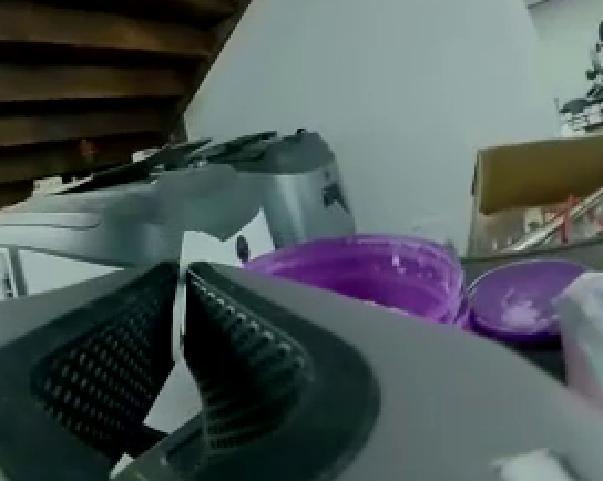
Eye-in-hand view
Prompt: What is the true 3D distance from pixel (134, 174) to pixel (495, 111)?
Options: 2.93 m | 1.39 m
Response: 1.39 m

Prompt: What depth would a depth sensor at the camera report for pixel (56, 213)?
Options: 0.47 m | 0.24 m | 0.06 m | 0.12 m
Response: 0.47 m

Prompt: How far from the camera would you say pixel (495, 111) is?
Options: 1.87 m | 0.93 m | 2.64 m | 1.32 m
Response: 1.32 m

